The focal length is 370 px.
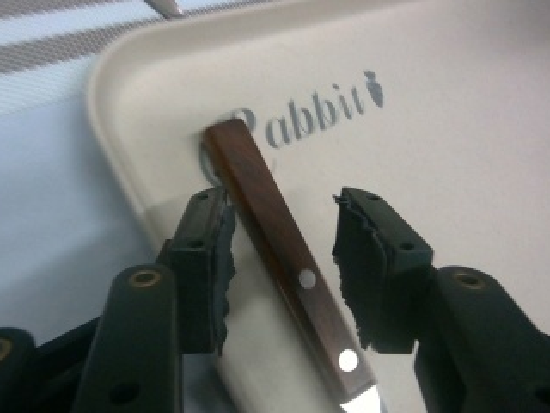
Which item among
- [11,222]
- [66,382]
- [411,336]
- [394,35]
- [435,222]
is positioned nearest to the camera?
[66,382]

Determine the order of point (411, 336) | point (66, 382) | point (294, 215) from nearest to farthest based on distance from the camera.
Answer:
point (66, 382) → point (411, 336) → point (294, 215)

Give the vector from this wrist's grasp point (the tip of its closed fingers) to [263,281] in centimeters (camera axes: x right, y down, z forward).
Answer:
(-0.6, 1.7, 1.0)

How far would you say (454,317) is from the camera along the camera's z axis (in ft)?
0.203

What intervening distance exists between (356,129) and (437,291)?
0.106 m

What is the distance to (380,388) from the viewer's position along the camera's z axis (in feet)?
0.412

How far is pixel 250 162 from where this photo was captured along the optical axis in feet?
0.423

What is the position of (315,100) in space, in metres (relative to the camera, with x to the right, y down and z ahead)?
(0.017, -0.045, 0.161)

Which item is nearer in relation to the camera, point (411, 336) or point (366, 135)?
point (411, 336)

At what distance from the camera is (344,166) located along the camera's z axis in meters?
0.154

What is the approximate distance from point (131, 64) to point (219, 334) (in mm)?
99

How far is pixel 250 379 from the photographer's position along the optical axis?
0.111 meters

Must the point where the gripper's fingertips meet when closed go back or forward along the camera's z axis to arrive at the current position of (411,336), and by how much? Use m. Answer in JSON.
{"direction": "back", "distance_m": 0.034}

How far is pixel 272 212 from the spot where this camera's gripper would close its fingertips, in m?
0.013

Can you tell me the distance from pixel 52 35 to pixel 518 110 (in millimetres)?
233

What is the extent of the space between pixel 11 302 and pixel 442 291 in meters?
0.107

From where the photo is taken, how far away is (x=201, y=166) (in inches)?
5.13

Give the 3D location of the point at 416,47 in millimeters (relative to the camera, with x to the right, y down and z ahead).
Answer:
(74, -84, 201)

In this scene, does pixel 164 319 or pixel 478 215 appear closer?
pixel 164 319

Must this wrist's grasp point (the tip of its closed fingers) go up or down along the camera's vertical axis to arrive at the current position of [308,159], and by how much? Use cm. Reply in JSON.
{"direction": "up", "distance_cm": 2.6}

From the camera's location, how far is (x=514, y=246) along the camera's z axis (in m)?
0.176

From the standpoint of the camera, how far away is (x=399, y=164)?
0.166m

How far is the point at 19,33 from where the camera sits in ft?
0.410

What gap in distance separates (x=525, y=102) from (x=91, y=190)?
0.766ft

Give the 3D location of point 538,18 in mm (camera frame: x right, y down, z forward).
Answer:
(178, -128, 265)

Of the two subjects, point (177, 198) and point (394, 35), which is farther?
point (394, 35)

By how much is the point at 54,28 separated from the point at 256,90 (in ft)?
0.257
